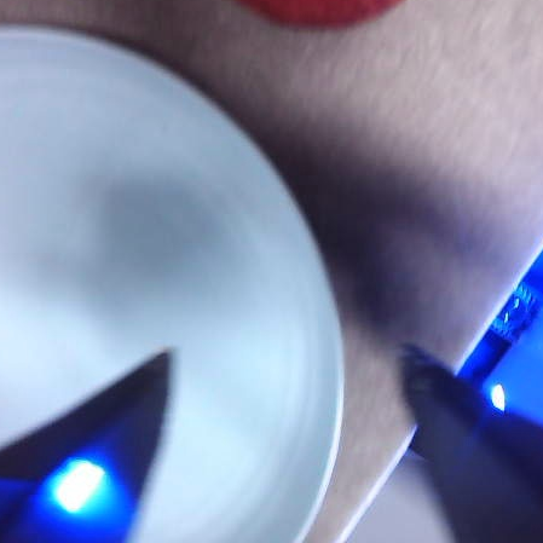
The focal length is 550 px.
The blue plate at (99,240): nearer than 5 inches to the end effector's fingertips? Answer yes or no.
yes
